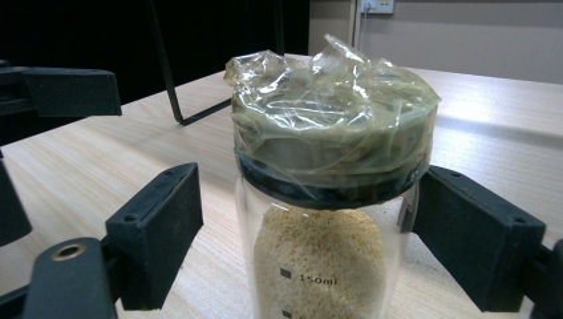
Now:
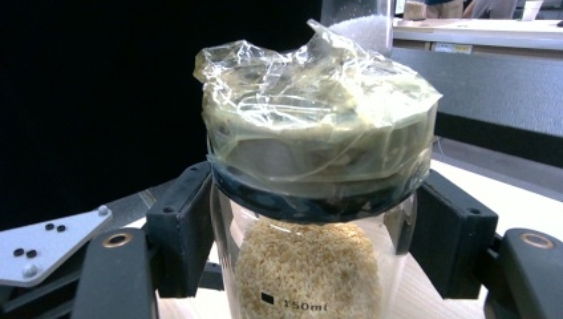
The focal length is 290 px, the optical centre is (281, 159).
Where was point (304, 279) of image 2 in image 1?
moved
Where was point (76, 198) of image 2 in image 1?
out of view
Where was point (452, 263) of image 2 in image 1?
on the gripper
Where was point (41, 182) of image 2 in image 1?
out of view
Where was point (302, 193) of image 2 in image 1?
moved
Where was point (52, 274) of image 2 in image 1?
out of view
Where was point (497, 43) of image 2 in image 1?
out of view
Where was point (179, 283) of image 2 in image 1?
on the gripper
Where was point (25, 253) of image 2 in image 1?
out of view
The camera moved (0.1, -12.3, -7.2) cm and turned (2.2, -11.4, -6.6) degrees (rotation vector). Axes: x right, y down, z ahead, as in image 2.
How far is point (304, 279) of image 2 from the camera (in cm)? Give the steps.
In image 1: it moved, so can't triangulate
Depth by eye ~ 6.6 cm
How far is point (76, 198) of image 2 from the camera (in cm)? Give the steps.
In image 1: out of view, so can't triangulate
Depth by eye ~ 114.0 cm
